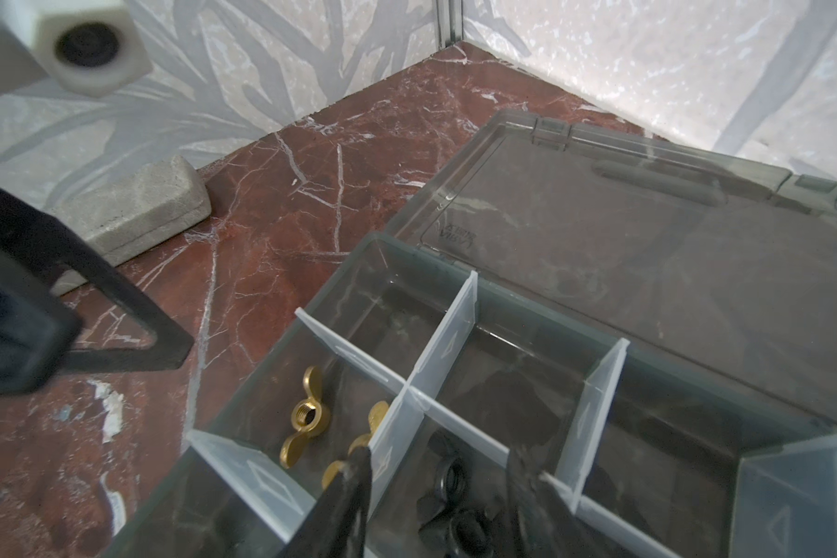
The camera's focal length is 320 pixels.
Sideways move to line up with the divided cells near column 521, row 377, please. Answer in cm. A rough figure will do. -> The sideways correction needed to align the end effector with the divided cells near column 521, row 377 is 5 centimetres right.
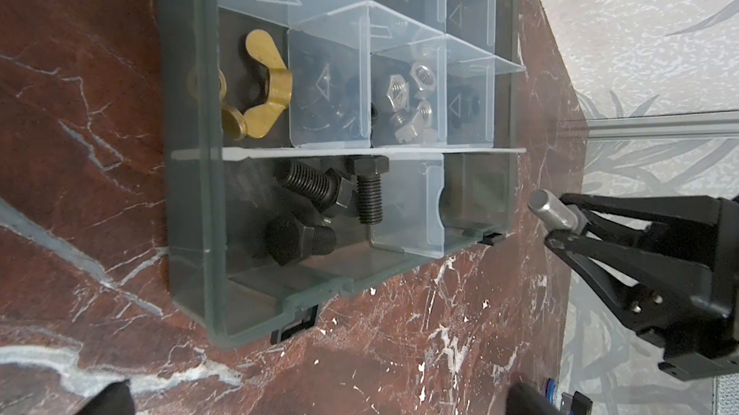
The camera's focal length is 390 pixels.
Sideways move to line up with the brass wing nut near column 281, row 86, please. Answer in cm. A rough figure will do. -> The sideways correction needed to align the end effector with the brass wing nut near column 281, row 86 is 2 centimetres left.
